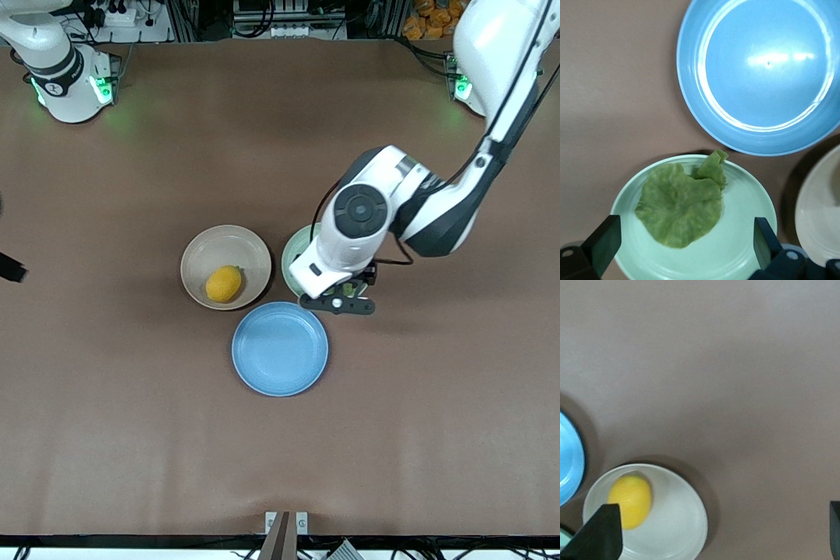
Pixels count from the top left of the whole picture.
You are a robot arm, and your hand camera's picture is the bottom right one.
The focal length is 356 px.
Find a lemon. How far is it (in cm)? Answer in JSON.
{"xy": [629, 500], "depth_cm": 50.8}
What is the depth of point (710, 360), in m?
0.518
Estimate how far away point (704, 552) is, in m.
0.579
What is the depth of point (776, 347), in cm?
50.8
